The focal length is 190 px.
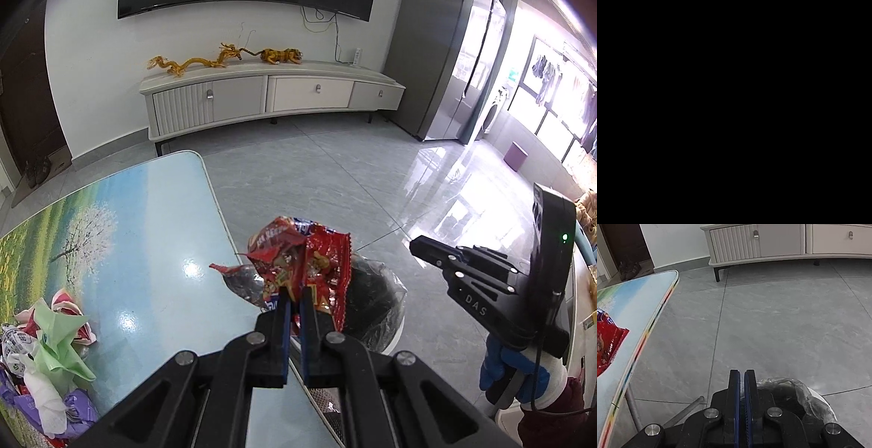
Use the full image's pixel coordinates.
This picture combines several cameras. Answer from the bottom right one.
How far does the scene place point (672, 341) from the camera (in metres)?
0.916

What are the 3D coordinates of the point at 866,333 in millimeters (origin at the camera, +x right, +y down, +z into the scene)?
(617, -7, 725)

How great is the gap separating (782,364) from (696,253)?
1159 mm

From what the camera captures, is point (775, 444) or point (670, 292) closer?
point (775, 444)

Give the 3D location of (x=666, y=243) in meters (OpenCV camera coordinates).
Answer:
(-0.568, -0.757, 1.359)

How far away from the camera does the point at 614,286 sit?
1.358 feet

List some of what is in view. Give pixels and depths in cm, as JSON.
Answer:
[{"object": "white trash bin", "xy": [808, 409], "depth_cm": 29.5}]

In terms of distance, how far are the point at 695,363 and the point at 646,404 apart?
0.922 ft

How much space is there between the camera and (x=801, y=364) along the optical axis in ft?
2.283

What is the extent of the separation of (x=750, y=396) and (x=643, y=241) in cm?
240.5

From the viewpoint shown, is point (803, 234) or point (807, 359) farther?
point (803, 234)

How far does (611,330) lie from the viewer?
0.124 m

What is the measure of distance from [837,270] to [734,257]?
0.728 meters

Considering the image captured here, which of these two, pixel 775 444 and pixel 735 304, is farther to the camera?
pixel 735 304

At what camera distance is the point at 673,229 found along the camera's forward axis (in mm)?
1266

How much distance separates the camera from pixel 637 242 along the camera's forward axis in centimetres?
189.7

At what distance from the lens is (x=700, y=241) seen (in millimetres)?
1333

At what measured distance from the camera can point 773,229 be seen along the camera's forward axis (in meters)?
0.973
